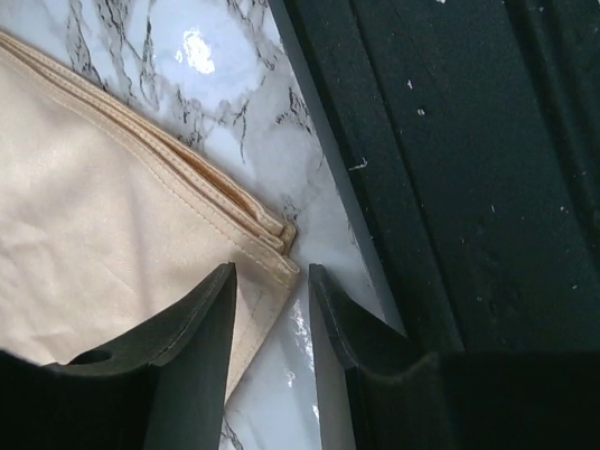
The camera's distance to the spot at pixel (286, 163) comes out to 15 centimeters.
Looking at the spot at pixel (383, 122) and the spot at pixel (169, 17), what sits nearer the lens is the spot at pixel (383, 122).
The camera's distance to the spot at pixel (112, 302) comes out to 19 centimeters.
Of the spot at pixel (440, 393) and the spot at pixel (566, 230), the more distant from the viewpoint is the spot at pixel (566, 230).
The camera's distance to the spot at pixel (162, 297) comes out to 18 centimeters.
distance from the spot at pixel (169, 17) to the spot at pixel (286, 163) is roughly 7 centimeters
